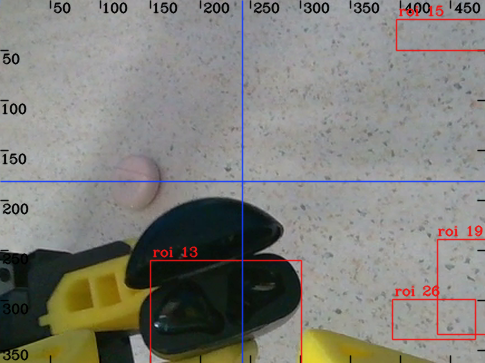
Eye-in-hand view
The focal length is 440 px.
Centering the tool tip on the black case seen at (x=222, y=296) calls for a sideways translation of 0.8 centimetres right.
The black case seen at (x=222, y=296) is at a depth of 12.7 centimetres.
